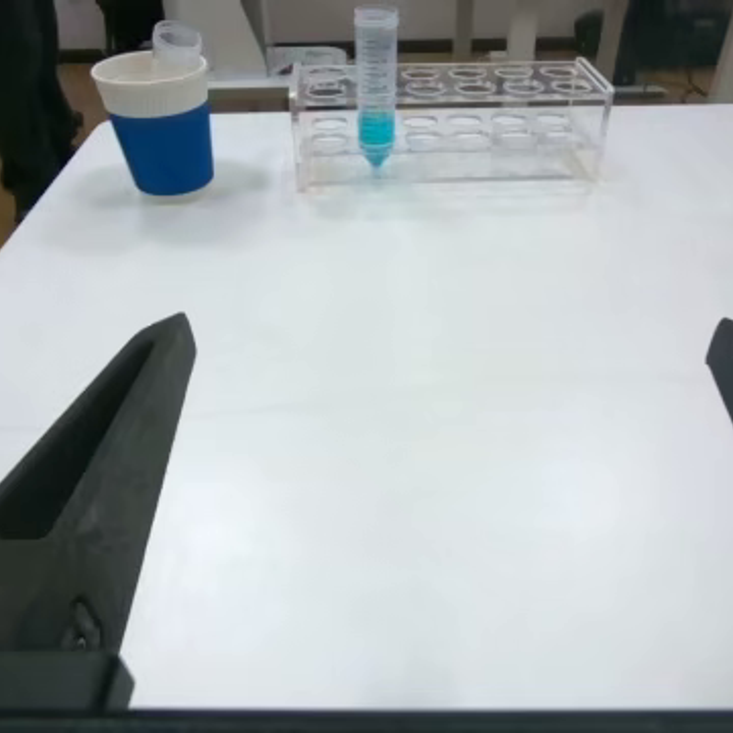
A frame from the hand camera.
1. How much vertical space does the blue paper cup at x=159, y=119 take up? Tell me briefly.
Its top is 91 mm up.
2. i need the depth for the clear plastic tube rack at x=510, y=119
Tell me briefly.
I'd say 586 mm.
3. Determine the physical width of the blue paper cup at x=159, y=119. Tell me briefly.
My estimate is 64 mm.
